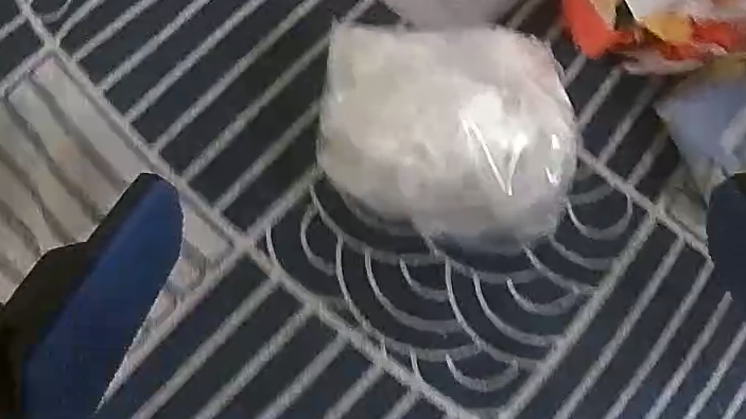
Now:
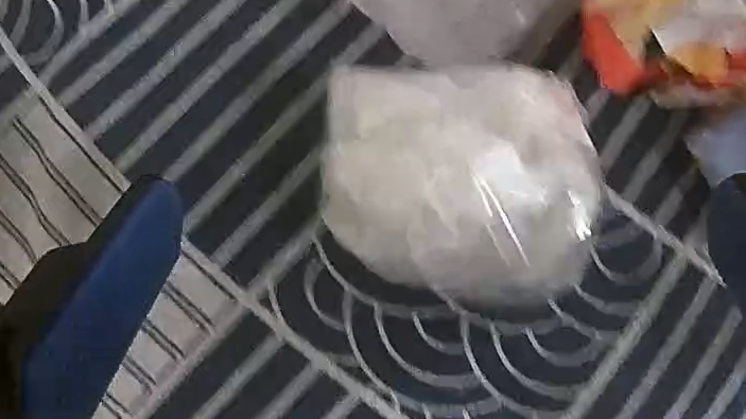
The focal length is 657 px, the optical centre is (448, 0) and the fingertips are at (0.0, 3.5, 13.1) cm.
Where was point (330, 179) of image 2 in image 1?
[328, 125]
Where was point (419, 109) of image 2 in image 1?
[411, 60]
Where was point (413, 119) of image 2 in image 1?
[406, 67]
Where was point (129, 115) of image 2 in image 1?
[138, 69]
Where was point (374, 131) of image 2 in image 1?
[370, 78]
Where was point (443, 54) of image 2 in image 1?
[432, 18]
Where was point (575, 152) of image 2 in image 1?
[552, 101]
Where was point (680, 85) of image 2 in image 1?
[650, 52]
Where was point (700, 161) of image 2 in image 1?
[670, 126]
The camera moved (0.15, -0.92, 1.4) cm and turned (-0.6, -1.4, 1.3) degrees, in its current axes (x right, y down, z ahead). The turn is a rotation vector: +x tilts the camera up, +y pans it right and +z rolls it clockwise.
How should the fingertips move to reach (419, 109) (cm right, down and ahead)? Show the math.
Match in image 1: (411, 60)
Lens distortion: small
With the camera's turn undone = (411, 60) rotated by (0.6, 1.4, -1.3) degrees = (428, 54)
Shift in y = 54 - 109 = -55 px
Pixels from centre = 54 - 0 = 54 px
Depth = (focal length * move down - pixels from centre * move ahead) / shift = (657 * (-0.92) - 54 * 1.4) / (-55) = (-604.44 - 75.6) / (-55) = -680.04 / (-55) = 12.4 cm
Right of the camera = (x - centre x) * depth / focal length = (419 - 448) * 12.4 / 657 = -0.5 cm
Down from the camera = (y - centre y) * depth / focal length = (109 - 0) * 12.4 / 657 = 2.1 cm
From the fingertips = (right, down, depth) - fingertips = (-0.5, 2.1, 12.4) - (0.0, 3.5, 13.1) = (-0.5, -1.4, -0.7) cm
Between the fingers? maybe
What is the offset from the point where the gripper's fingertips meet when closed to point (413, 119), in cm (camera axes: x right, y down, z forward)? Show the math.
Match in image 1: (406, 67)
Lens distortion: small
With the camera's turn undone = (406, 67) rotated by (0.6, 1.4, -1.3) degrees = (424, 61)
Shift in y = 61 - 119 = -58 px
Pixels from centre = 61 - 0 = 61 px
Depth = (focal length * move down - pixels from centre * move ahead) / shift = (657 * (-0.92) - 61 * 1.4) / (-58) = (-604.44 - 85.4) / (-58) = -689.84 / (-58) = 11.9 cm
Right of the camera = (x - centre x) * depth / focal length = (413 - 448) * 11.9 / 657 = -0.6 cm
Down from the camera = (y - centre y) * depth / focal length = (119 - 0) * 11.9 / 657 = 2.2 cm
From the fingertips = (right, down, depth) - fingertips = (-0.6, 2.2, 11.9) - (0.0, 3.5, 13.1) = (-0.6, -1.3, -1.2) cm
Between the fingers? maybe
